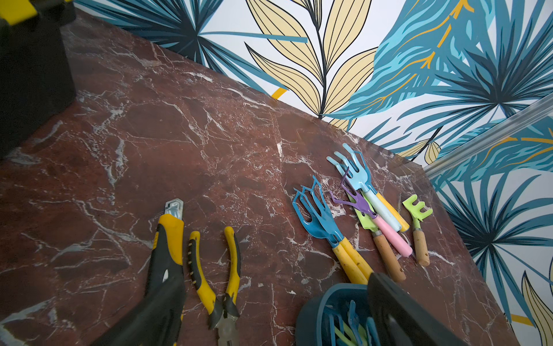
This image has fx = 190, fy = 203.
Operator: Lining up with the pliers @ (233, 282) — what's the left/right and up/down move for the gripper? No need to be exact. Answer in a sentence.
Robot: Move the gripper 51mm left and 124mm down.
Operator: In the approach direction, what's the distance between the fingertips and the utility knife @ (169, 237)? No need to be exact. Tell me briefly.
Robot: 101mm in the pointing direction.
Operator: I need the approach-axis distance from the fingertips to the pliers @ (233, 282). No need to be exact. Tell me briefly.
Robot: 87mm along the approach axis.
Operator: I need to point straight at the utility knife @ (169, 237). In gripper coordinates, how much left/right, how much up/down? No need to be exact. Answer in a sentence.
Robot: In the end effector's frame, pointing the fingers straight at the utility knife @ (169, 237) calls for a shift of 120mm left and 71mm down.
